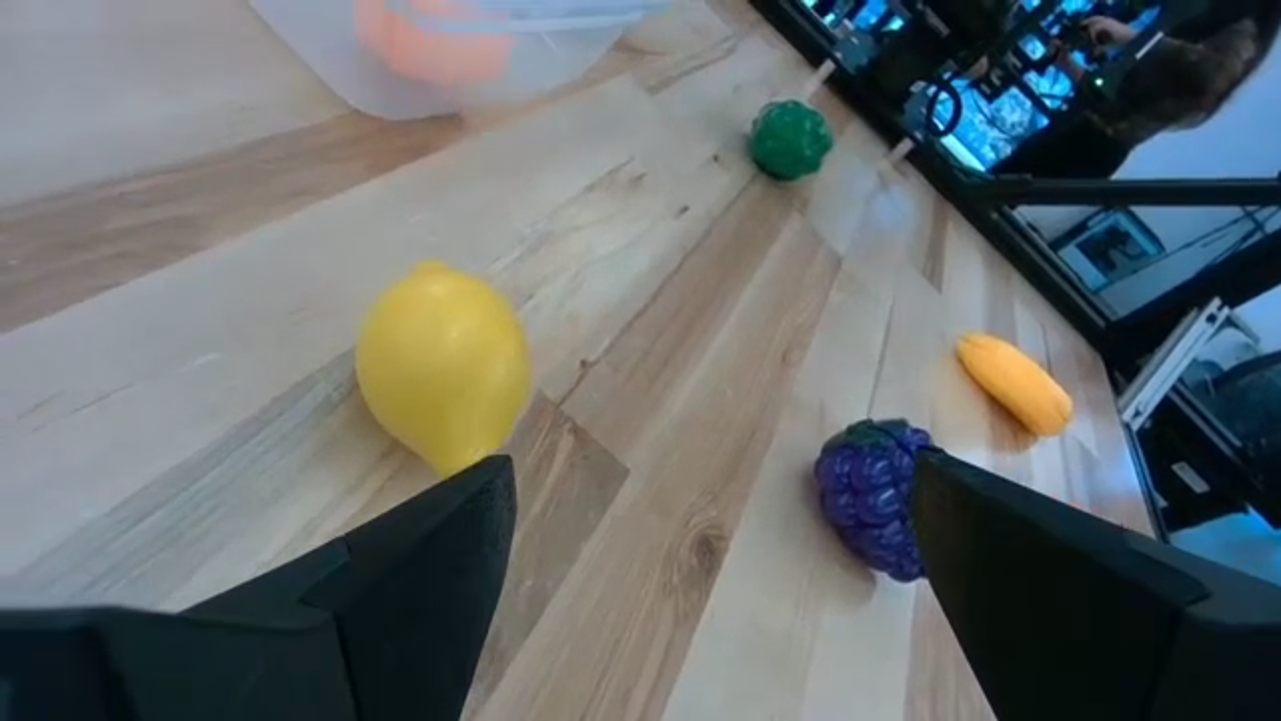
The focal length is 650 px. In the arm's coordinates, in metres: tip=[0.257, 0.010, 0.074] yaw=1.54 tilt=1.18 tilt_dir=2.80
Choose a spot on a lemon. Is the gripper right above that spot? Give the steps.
Lemon: at (443, 365)
Going straight down, the gripper lands at: (486, 628)
Gap right in the picture ≈ -0.036 m
Gap up in the picture ≈ 0.042 m
Picture right, in the arm's axes = (cos(yaw), sin(yaw)) = (cos(1.54), sin(1.54)) = (0.031, 1.000)
Picture up, in the arm's axes = (-sin(yaw), cos(yaw)) = (-1.000, 0.031)
Move = gap right × picture right + gap up × picture up = -0.036 × (0.031, 1.000) + 0.042 × (-1.000, 0.031) = (-0.043, -0.035) m
New position = tip + move = (0.257, 0.010) + (-0.043, -0.035) = (0.214, -0.025) m
Length of the move = √((-0.043)² + (-0.035)²) = 0.055 m
Lined up (within 0.02 m)? 0.055 ≥ 0.02, so no
